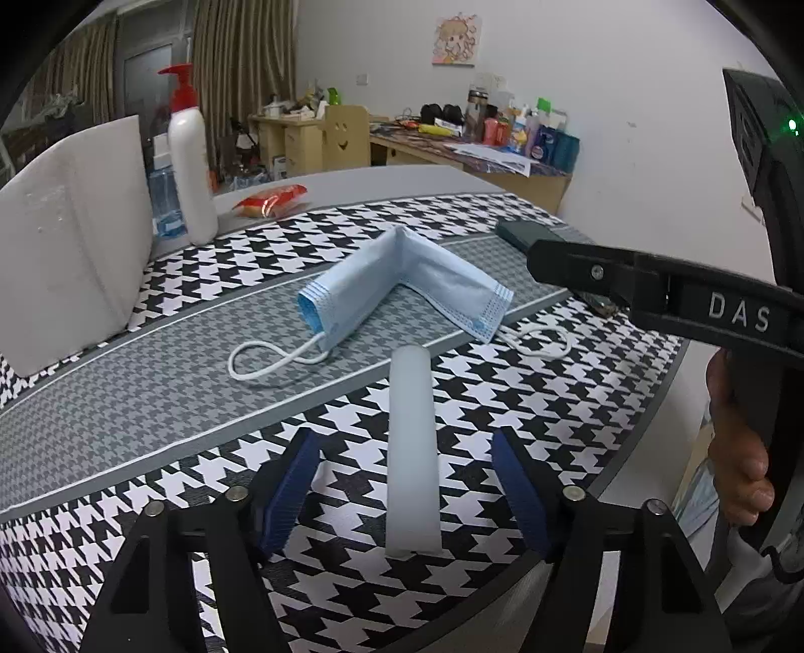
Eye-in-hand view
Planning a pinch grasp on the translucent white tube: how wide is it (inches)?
0.9 inches.

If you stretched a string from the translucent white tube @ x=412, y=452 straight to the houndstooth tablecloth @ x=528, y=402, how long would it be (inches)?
3.1 inches.

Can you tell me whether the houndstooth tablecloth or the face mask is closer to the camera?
The houndstooth tablecloth.

